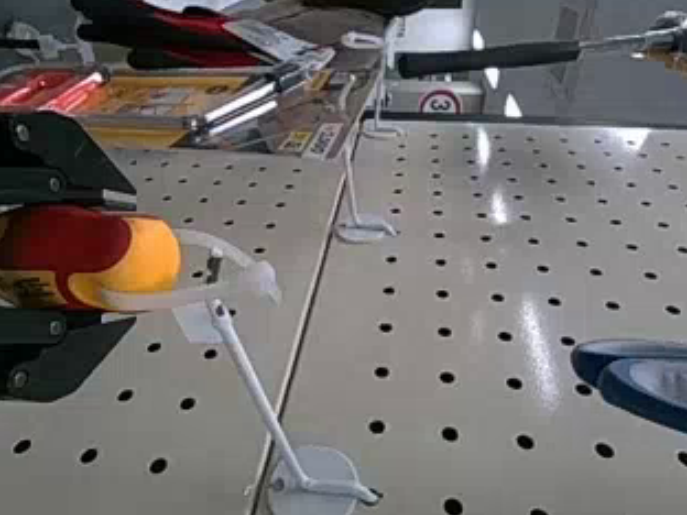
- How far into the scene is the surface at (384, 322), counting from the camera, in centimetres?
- ~24.3 cm.
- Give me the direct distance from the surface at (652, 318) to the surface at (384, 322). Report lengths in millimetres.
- ~134 mm.
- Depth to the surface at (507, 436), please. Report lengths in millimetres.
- ~189 mm.
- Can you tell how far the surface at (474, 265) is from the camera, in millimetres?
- ~281 mm.
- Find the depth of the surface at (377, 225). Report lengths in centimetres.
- ~31.2 cm.
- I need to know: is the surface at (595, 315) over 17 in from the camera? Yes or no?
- No.
